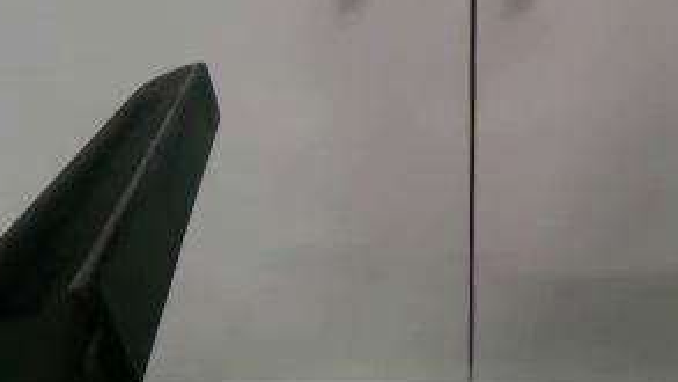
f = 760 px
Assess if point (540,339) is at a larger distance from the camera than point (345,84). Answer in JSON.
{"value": true}
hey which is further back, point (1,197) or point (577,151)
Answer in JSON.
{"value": "point (1,197)"}
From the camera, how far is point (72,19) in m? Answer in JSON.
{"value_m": 0.372}
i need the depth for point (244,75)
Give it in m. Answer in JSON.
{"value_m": 0.388}
